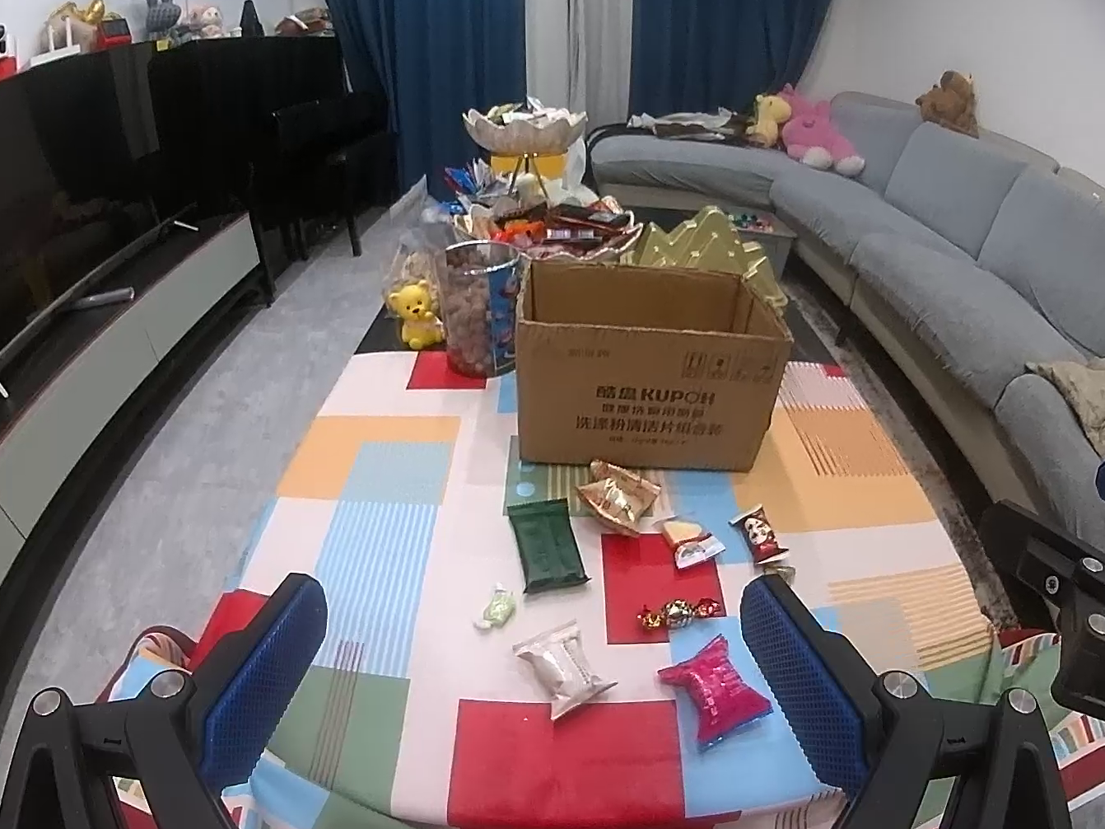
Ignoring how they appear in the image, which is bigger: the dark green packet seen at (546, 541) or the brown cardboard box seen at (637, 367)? the brown cardboard box
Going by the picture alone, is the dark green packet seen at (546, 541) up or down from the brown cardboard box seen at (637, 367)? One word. down
